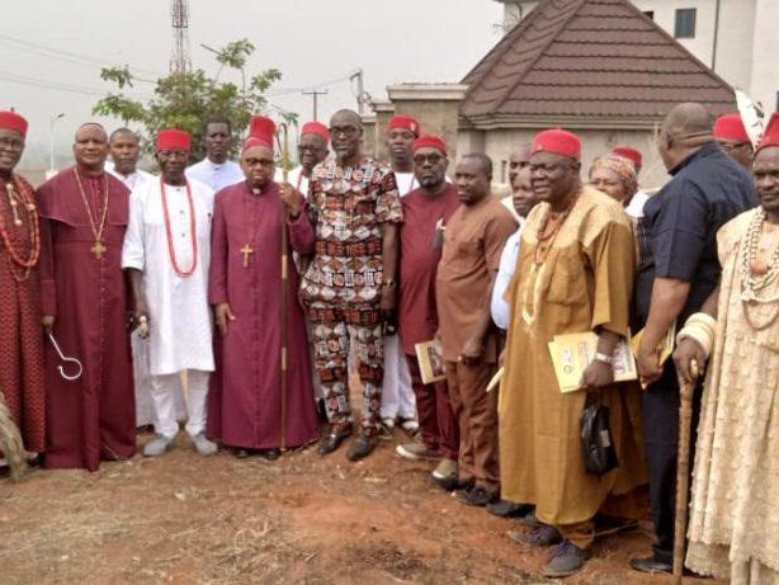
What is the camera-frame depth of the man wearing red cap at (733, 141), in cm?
466.0
